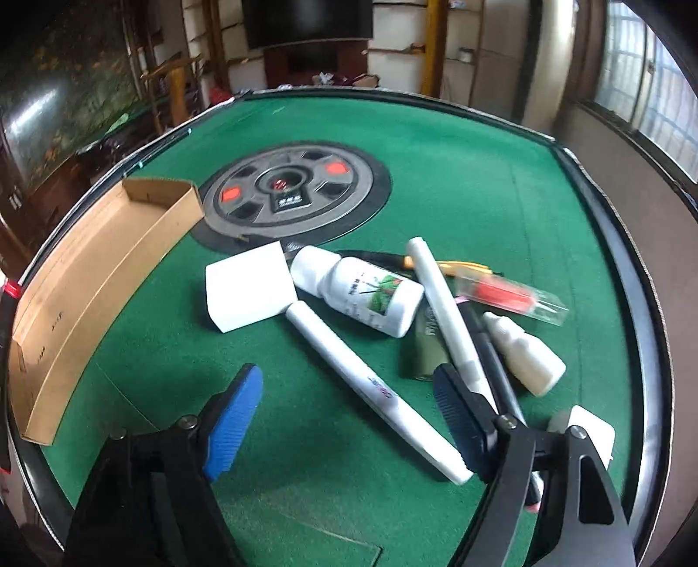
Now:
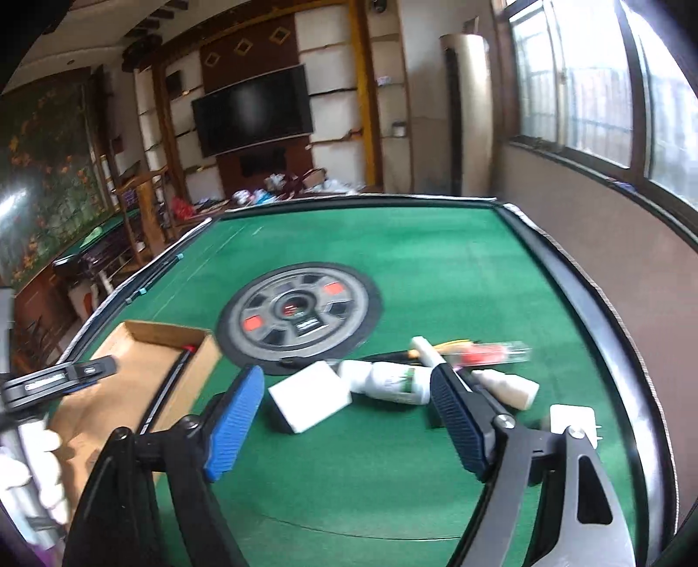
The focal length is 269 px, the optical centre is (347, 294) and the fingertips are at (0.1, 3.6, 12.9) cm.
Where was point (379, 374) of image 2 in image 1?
[344, 274]
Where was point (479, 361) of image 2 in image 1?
[496, 301]
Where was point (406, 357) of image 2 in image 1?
[398, 265]
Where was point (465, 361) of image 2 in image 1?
[477, 294]
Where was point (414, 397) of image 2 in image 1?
[389, 323]
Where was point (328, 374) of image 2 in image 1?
[279, 260]
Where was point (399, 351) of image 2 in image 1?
[390, 254]
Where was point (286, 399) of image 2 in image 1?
[217, 285]
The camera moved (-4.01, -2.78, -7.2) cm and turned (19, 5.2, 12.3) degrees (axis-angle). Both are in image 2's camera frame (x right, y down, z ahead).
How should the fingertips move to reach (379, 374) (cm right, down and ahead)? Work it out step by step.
Same point in image 1: (344, 274)
Lens distortion: small
With the camera's turn undone = (344, 274) rotated by (-19, -5.2, -12.3) degrees = (324, 368)
Parallax in x = 324 - 379 = -55 px
Pixels from centre = 324 - 347 = -23 px
Depth = (focal length · move right - pixels from centre · move ahead) / parallax = (269 · (-4.01) - (-23) · (-7.2)) / (-55) = (-1078.69 - 165.6) / (-55) = -1244.29 / (-55) = 22.6 cm
Right of the camera ≈ 2.8 cm
Down from the camera ≈ 7.1 cm
Offset = (right, down, depth) - fingertips = (2.8, 7.1, 22.6) - (0.1, 3.6, 12.9) = (2.7, 3.5, 9.7) cm
Would the fingertips close on that exact spot? no
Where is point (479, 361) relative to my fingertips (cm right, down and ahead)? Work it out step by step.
Same point in image 1: (496, 301)
Lens distortion: too large to triangulate
Estimated depth ≈ 23.6 cm
Right of the camera ≈ 13.0 cm
Down from the camera ≈ 6.6 cm
Offset = (right, down, depth) - fingertips = (13.0, 6.6, 23.6) - (0.1, 3.6, 12.9) = (12.9, 3.0, 10.7) cm
Would the fingertips close on that exact spot? no
